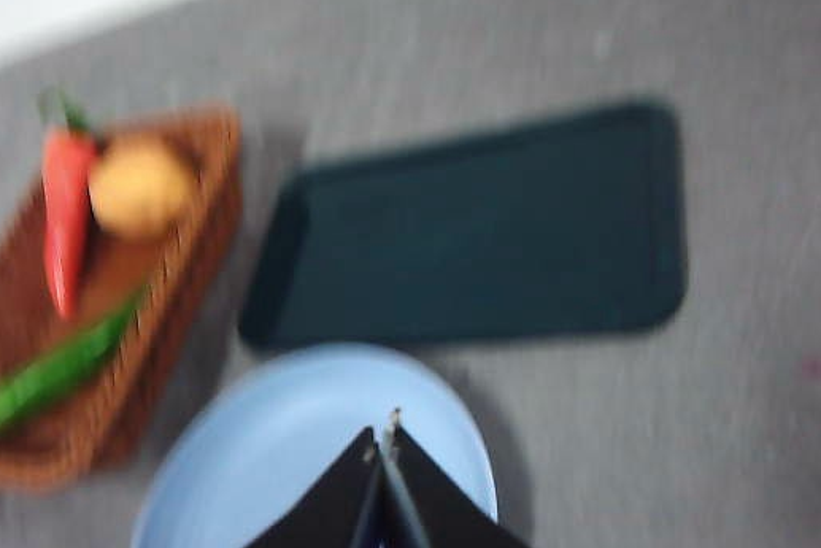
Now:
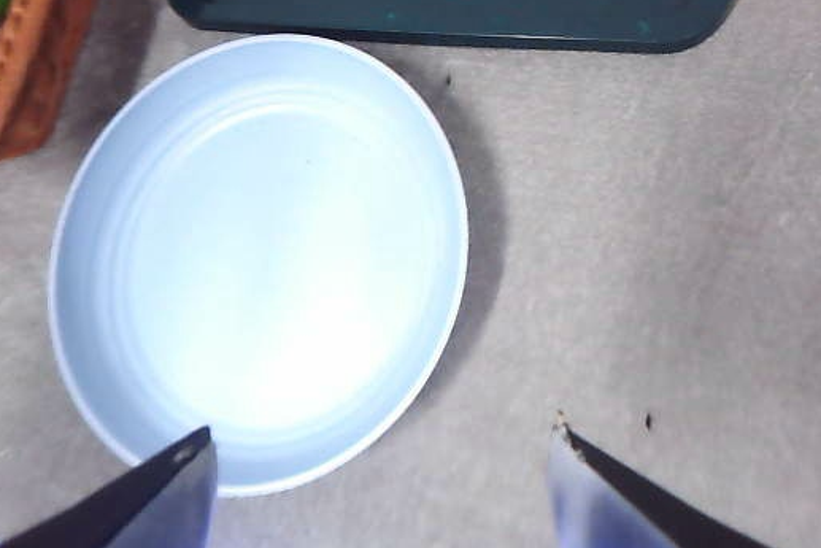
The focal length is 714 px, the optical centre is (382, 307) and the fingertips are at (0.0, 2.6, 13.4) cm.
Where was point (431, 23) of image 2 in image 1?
[448, 329]
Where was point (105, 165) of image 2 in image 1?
[185, 461]
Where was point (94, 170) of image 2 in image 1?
[174, 467]
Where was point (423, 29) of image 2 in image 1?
[441, 335]
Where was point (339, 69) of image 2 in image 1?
[376, 367]
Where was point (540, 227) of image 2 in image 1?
[561, 483]
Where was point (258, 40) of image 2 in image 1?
[311, 351]
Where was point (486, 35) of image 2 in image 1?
[494, 335]
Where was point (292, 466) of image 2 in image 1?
out of view
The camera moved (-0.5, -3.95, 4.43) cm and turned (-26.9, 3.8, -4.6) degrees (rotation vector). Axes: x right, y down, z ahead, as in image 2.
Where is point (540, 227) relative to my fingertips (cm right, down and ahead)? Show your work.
Same point in image 1: (561, 483)
Lens distortion: small
Corrected for the turn = (561, 483) rotated by (26.9, -3.8, 4.6) degrees = (509, 153)
Disparity in y = 153 - 227 = -74 px
Pixels from centre = 153 - 307 = -154 px
Depth = (focal length * move down - pixels from centre * move ahead) / disparity = (714 * (-3.95) - (-154) * 4.43) / (-74) = (-2820.3 - (-682.22)) / (-74) = -2138.08 / (-74) = 28.9 cm
Right of the camera = (x - centre x) * depth / focal length = (540 - 382) * 28.9 / 714 = 6.4 cm
Down from the camera = (y - centre y) * depth / focal length = (227 - 307) * 28.9 / 714 = -3.2 cm
Offset = (right, down, depth) - fingertips = (6.4, -3.2, 28.9) - (0.0, 2.6, 13.4) = (6.4, -5.8, 15.5) cm
Between the fingers? no
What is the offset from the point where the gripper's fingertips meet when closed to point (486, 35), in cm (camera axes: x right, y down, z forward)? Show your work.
Same point in image 1: (494, 335)
Lens distortion: small
Corrected for the turn = (494, 335) rotated by (26.9, -3.8, 4.6) degrees = (465, -11)
Disparity in y = -11 - 35 = -46 px
Pixels from centre = -11 - 307 = -318 px
Depth = (focal length * move down - pixels from centre * move ahead) / disparity = (714 * (-3.95) - (-318) * 4.43) / (-46) = (-2820.3 - (-1408.74)) / (-46) = -1411.56 / (-46) = 30.7 cm
Right of the camera = (x - centre x) * depth / focal length = (486 - 382) * 30.7 / 714 = 4.5 cm
Down from the camera = (y - centre y) * depth / focal length = (35 - 307) * 30.7 / 714 = -11.7 cm
Offset = (right, down, depth) - fingertips = (4.5, -11.7, 30.7) - (0.0, 2.6, 13.4) = (4.5, -14.3, 17.3) cm
Between the fingers? no
